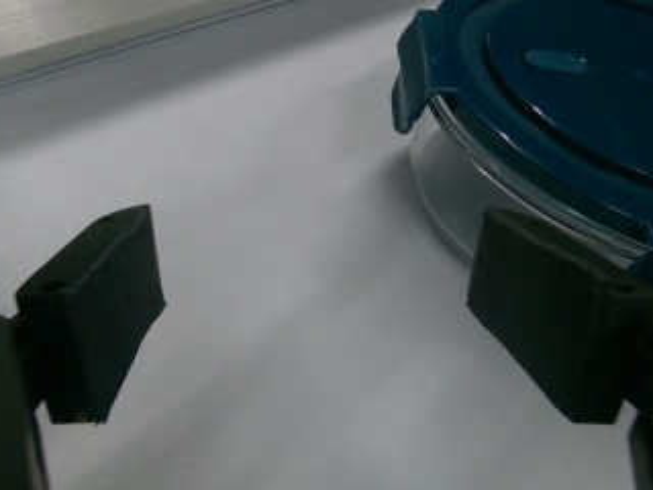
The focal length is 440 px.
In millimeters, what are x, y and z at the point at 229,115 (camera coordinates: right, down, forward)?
(-48, -64, 216)

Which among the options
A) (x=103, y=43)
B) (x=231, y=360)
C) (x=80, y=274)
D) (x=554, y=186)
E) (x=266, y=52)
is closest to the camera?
(x=80, y=274)

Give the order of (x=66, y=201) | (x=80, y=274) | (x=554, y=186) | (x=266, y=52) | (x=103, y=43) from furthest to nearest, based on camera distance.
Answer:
(x=266, y=52), (x=103, y=43), (x=66, y=201), (x=554, y=186), (x=80, y=274)

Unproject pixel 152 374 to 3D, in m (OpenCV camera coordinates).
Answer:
(-0.057, 0.042, 0.140)

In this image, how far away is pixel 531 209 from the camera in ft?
0.447

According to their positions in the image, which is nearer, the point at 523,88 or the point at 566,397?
the point at 566,397

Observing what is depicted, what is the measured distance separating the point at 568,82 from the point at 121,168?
175 millimetres

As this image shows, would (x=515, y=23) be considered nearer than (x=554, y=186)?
No

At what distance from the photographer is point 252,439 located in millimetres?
135

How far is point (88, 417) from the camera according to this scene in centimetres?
7.3

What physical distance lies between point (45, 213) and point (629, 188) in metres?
0.195

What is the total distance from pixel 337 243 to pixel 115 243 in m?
0.112

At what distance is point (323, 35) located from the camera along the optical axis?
0.272m

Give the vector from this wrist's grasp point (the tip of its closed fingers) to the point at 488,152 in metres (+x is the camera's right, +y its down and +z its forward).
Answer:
(0.048, -0.030, 0.025)

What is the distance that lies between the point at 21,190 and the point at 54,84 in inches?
2.69

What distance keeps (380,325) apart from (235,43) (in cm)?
18.3

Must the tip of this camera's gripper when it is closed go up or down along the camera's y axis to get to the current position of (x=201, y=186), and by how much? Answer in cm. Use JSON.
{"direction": "up", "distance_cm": 2.7}

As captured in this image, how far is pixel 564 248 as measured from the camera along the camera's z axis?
0.286 ft

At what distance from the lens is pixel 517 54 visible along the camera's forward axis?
16.5 centimetres

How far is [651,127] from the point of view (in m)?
0.149

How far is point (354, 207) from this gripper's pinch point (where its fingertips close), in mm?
89

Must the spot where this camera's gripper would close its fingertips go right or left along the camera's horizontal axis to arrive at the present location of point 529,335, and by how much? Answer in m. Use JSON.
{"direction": "right", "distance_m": 0.041}

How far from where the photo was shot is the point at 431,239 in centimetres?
19.6

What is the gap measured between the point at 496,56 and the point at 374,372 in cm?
11.7

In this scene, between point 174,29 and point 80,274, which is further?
point 174,29

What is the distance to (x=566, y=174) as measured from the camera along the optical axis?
0.409 feet

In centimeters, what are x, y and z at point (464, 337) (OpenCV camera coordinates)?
(5.1, 3.5, 17.2)
